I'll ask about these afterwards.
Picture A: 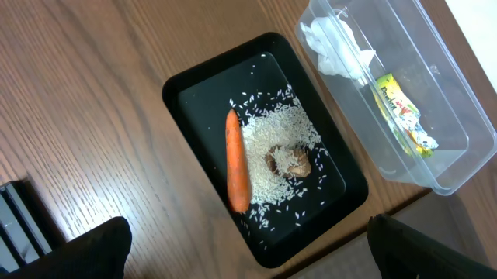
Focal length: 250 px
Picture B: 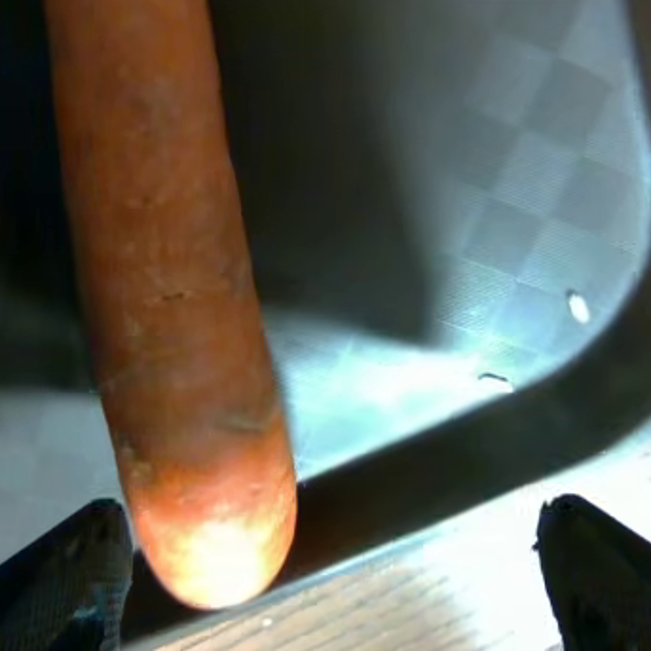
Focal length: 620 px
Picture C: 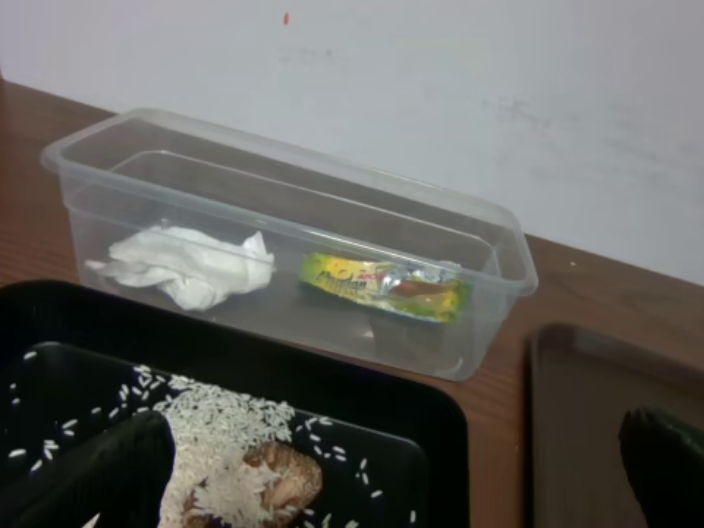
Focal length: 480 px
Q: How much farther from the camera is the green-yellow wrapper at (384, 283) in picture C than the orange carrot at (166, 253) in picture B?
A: 220 millimetres
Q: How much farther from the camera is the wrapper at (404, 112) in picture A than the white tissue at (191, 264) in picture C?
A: 89 millimetres
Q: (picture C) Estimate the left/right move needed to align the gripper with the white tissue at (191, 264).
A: 138 millimetres left
